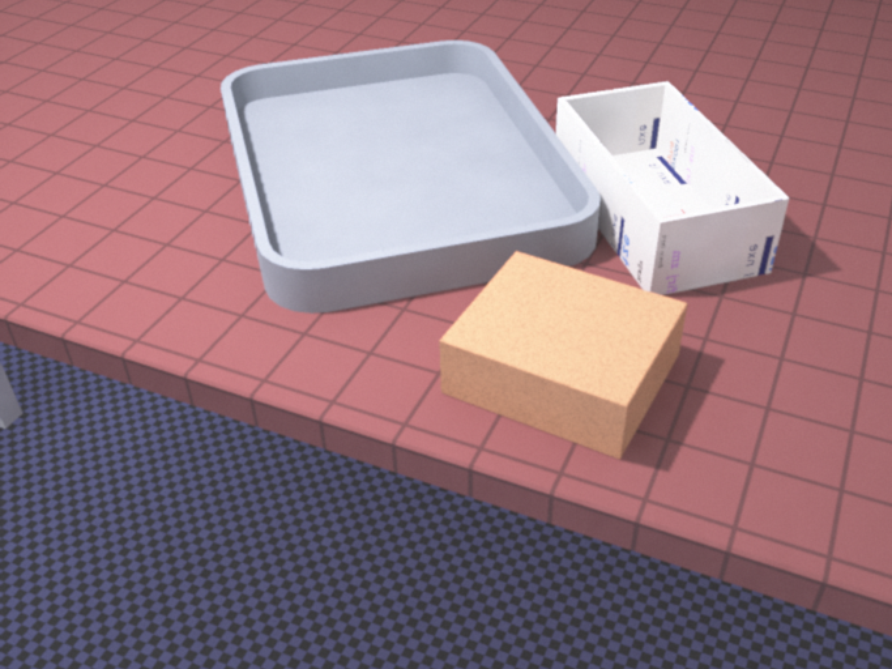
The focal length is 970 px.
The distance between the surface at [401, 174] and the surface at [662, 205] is 22.0cm.
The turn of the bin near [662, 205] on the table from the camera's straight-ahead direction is 15°.
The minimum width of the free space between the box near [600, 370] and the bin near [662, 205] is 5.1cm.
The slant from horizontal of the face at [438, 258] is 90°.
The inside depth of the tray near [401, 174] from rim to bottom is 3.1cm.
